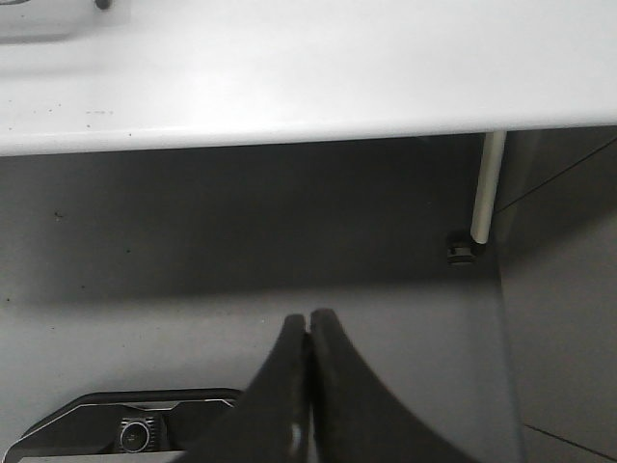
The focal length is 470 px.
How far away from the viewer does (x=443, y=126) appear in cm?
37.2

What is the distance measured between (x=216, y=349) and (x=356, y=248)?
0.384 meters

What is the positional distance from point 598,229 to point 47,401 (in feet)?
3.540

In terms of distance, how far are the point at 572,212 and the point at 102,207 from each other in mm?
953

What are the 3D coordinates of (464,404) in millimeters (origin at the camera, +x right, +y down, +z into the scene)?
(337, 391, 1015)

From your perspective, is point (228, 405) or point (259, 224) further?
point (259, 224)

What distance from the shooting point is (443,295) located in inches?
41.66

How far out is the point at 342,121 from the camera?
0.369 meters

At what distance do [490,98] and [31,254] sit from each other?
106.5cm

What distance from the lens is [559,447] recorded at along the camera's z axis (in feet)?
2.533

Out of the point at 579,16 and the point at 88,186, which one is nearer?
the point at 579,16

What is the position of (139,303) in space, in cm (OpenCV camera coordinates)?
(-37.1, 18.5, 106.7)

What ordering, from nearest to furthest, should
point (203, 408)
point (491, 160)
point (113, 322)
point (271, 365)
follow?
point (271, 365), point (491, 160), point (203, 408), point (113, 322)

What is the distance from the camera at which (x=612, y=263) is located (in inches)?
23.76

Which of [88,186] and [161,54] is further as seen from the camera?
[88,186]

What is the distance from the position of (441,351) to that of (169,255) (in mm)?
642

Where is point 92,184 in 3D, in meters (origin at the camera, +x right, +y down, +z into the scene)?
(-0.500, -0.083, 1.120)

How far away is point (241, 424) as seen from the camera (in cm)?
7.0

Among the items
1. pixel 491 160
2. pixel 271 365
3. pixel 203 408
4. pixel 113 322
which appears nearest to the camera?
pixel 271 365

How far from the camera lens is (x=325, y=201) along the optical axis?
3.633 ft

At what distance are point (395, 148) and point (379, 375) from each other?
52.3cm

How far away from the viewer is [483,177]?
87.3 cm

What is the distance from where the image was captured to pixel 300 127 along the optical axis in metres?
0.369
